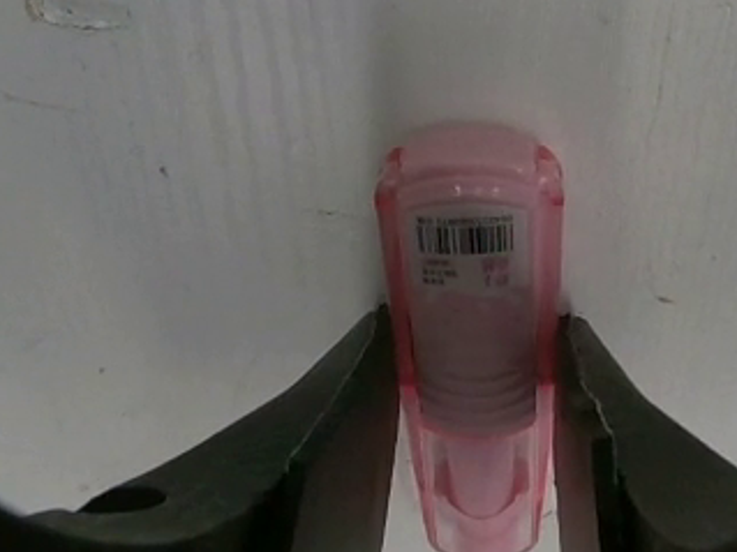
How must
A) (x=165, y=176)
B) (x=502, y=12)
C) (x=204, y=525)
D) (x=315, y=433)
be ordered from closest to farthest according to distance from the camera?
(x=204, y=525) < (x=315, y=433) < (x=502, y=12) < (x=165, y=176)

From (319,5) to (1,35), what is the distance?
4.4cm

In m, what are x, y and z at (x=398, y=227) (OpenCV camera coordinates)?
(0.004, -0.007, 0.124)

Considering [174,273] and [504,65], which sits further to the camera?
[174,273]

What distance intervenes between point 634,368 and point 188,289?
0.07 metres

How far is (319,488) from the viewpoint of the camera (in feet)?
0.29

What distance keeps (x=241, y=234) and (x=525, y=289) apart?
4.5cm

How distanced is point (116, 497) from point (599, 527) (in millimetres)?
41

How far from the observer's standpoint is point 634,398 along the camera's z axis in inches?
4.02

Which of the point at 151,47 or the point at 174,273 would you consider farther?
the point at 174,273

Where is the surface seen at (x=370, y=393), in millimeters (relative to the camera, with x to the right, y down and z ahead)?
(1, 14, 110)

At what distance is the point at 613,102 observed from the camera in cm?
12.2

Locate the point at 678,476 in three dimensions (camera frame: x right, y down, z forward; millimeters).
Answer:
(28, 18, 79)

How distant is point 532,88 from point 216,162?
0.05m

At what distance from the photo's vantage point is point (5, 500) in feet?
0.61

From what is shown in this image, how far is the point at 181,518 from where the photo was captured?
2.80 inches

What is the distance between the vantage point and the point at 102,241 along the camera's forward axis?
147 millimetres

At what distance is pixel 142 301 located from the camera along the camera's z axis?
6.03 inches

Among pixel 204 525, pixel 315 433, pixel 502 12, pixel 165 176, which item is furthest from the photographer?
pixel 165 176

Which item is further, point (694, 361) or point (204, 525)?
point (694, 361)

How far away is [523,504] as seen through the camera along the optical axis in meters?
0.15

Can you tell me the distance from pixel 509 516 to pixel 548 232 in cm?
5.6

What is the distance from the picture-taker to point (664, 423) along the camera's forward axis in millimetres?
94
